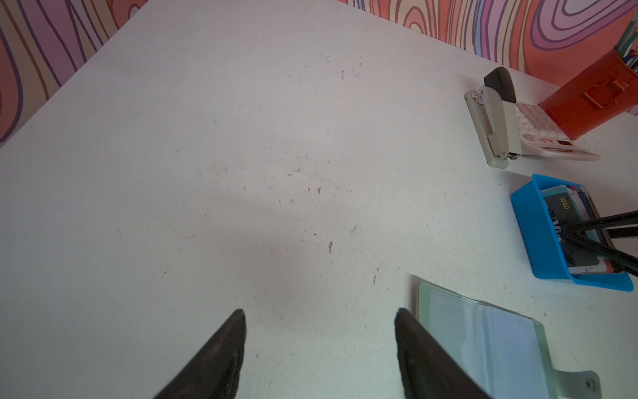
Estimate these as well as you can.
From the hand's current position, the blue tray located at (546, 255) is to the right.
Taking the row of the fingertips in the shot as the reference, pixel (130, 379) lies below it.
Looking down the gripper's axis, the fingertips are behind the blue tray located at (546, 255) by 14.3 centimetres.
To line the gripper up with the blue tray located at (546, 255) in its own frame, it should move 27.1 centimetres to the right and 9.0 centimetres down.
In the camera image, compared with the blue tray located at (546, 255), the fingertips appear lower.
